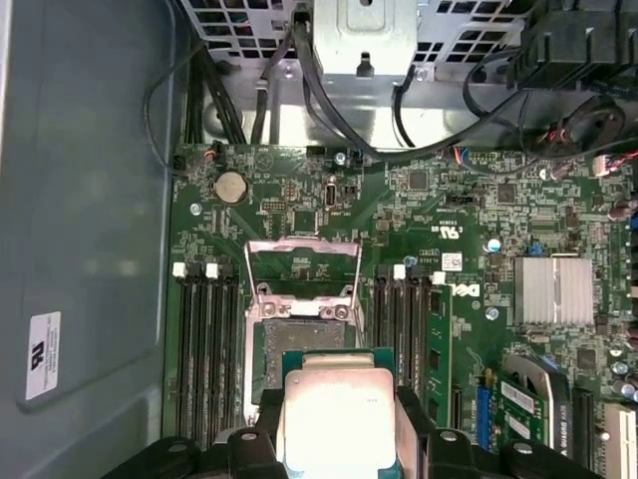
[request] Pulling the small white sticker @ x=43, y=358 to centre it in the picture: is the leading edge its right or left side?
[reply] Right.
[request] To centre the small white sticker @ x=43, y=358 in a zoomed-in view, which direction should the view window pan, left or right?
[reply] Left.
